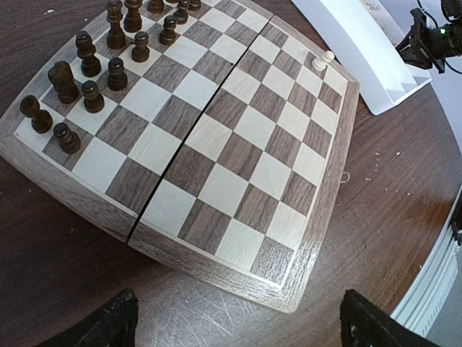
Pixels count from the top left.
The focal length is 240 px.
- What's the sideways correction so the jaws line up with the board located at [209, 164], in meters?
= left 0.023
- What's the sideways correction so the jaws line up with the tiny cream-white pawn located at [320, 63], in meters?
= right 0.088
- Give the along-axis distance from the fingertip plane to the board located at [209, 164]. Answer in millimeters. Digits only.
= 104
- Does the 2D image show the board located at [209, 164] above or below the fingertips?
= above
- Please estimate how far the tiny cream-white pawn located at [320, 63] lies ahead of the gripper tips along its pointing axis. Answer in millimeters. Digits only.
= 209
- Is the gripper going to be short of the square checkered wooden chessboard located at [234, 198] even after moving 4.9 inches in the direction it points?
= no
